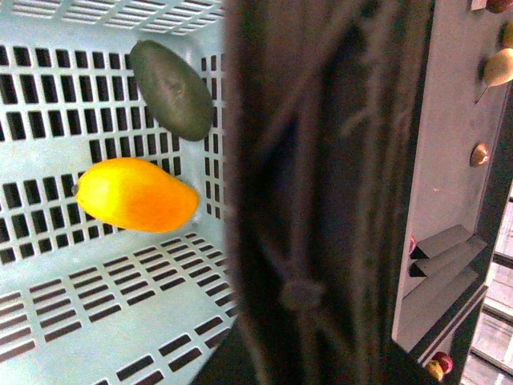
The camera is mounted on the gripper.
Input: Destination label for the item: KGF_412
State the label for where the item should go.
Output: The item should go to KGF_412.
Input: How wide does the hand have to open to take the mango at (135, 195)? Use a full sentence.
Output: Width-wise, the mango at (135, 195) comes in at 6.3 centimetres.
Input: Could you tell me how long the mango at (135, 195) is in the real world? Use a full sentence.
Output: At its longest, the mango at (135, 195) measures roughly 10.6 centimetres.
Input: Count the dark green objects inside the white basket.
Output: There is one dark green object in the basket.
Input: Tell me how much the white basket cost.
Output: Can't tell from the photo.
Input: How far into the scene is the mango at (135, 195), counting from the camera? Use a full sentence.
Output: The mango at (135, 195) sits 26.5 centimetres from the camera.
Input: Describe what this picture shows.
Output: A blurry dark shape in the foreground partly blocks the view of a white slotted basket holding a couple of items, with a grey surface and some small objects to the right.
